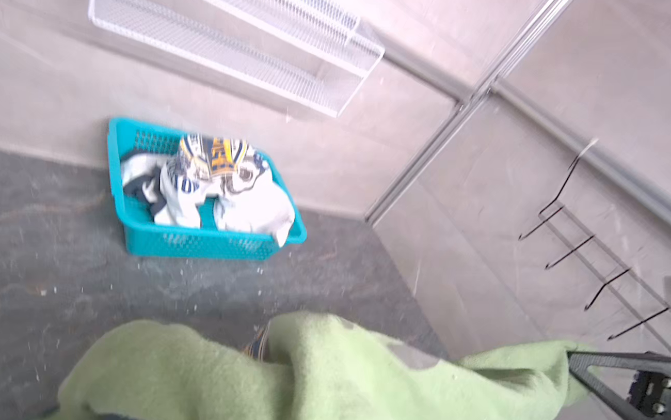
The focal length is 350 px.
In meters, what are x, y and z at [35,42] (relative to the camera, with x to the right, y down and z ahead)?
(-0.449, -0.237, 0.464)

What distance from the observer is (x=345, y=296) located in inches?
30.81

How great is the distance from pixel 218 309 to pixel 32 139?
430 millimetres

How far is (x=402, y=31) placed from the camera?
2.526 feet

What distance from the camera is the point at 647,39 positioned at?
0.806 meters

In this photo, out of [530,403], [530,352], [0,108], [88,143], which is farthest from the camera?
[88,143]

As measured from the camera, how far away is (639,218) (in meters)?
0.770

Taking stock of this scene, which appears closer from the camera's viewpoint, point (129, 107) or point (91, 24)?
point (91, 24)

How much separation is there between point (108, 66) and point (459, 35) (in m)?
0.717

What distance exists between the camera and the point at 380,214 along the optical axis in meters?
1.133

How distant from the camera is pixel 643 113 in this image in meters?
0.791

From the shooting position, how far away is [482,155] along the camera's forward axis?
3.219 ft

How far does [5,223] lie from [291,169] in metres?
0.584

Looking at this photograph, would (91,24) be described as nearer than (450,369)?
No

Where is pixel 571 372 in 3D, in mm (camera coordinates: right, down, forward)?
(201, 135, 336)

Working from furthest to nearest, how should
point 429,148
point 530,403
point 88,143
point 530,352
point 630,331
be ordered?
point 429,148
point 630,331
point 88,143
point 530,352
point 530,403

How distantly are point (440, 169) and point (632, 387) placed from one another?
755 mm

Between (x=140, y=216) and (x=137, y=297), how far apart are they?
0.510 feet

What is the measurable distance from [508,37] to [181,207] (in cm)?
82.8

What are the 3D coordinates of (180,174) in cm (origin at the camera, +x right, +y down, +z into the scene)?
(-26.9, -5.7, 56.4)

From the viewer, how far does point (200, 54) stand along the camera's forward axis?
51.4 cm

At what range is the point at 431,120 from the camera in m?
0.994
